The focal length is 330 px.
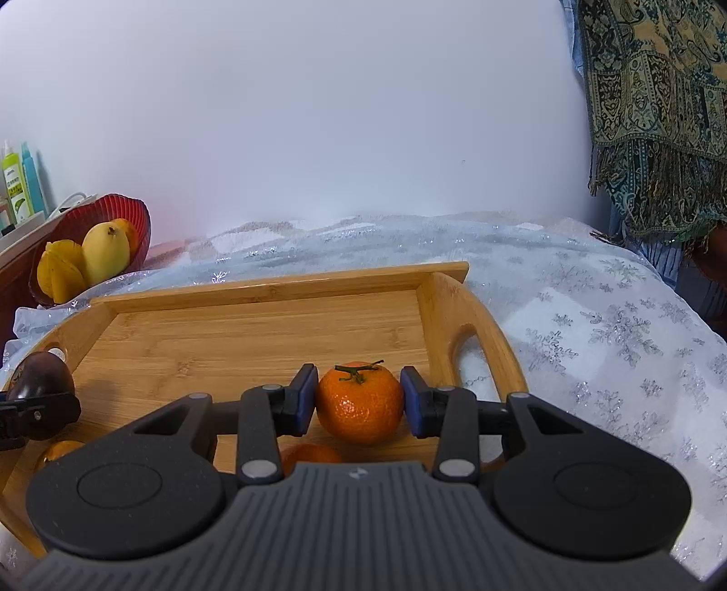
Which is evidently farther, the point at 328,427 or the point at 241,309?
the point at 241,309

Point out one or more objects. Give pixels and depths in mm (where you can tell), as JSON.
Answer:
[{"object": "tangerine", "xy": [359, 405], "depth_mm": 118}, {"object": "patterned shawl", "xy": [654, 100]}, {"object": "snowflake cloth", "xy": [614, 328], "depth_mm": 212}]

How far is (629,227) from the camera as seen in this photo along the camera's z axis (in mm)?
347

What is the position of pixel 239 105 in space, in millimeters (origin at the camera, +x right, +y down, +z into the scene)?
(-195, -298, 465)

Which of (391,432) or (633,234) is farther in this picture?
(633,234)

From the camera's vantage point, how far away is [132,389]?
198 mm

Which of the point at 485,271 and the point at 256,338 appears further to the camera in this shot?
the point at 485,271

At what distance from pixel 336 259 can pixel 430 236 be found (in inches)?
4.29

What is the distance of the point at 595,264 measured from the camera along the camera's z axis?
303mm

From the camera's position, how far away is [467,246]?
0.358 meters

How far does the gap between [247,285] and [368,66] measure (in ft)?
1.255

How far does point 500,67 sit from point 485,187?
20.7 cm

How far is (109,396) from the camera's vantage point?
0.629 feet

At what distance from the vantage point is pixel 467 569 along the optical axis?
33 mm

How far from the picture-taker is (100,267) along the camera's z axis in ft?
1.060

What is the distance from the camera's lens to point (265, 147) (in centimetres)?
50.3

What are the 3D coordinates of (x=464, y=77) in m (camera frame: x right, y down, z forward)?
(0.160, -0.325, 0.430)

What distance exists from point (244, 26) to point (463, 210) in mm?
478
